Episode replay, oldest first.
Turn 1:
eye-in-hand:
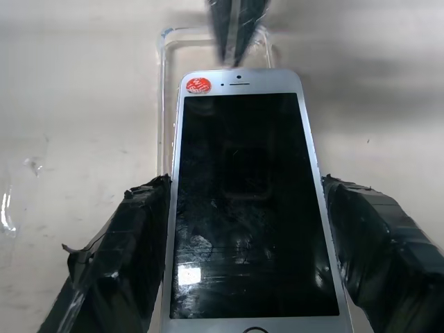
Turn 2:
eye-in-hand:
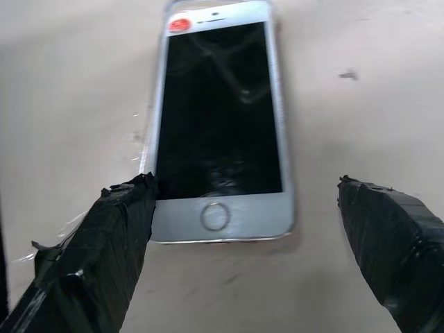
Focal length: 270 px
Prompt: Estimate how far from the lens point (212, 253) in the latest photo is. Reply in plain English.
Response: Approximately 10.6 centimetres.

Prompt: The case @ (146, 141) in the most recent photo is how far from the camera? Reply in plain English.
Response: 12.7 centimetres, roughly.

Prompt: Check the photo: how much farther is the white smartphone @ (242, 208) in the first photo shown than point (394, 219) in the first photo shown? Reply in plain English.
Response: 2.8 centimetres more distance.

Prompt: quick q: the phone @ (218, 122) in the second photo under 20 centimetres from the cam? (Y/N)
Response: Y

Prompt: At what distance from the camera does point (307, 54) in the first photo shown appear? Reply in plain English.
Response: Around 15.0 centimetres.

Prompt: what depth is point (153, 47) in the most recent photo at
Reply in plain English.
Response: About 14.6 centimetres from the camera.

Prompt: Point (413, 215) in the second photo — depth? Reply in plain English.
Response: Estimated at 6.5 centimetres.

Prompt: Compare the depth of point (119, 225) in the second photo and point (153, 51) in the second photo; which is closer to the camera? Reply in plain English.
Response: Point (119, 225) in the second photo sits closer.

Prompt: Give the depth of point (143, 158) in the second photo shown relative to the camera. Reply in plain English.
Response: The depth is 12.4 centimetres.

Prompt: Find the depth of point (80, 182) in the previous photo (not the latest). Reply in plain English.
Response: Around 11.9 centimetres.

